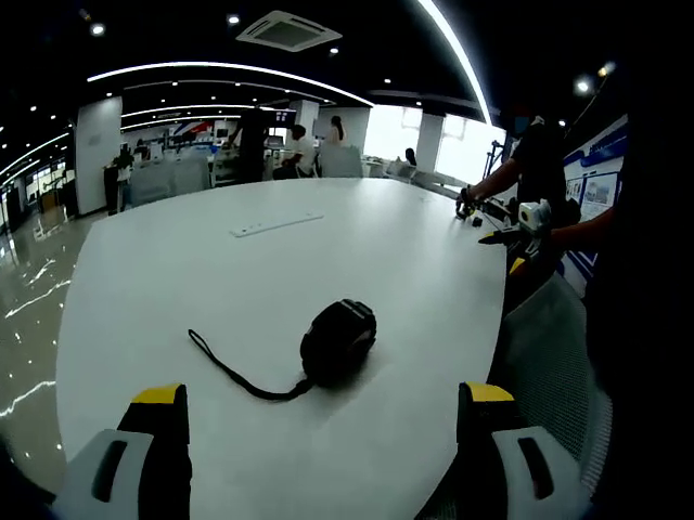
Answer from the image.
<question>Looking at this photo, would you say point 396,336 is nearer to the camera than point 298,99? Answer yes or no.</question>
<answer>yes</answer>
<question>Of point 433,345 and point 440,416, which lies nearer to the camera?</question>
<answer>point 440,416</answer>
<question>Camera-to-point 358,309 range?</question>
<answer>22 centimeters</answer>
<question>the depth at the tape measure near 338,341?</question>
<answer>21 centimeters</answer>
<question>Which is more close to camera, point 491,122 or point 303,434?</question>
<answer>point 303,434</answer>
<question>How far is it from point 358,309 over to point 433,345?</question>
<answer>15 centimeters</answer>
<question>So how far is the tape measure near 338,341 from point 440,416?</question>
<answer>15 centimeters</answer>
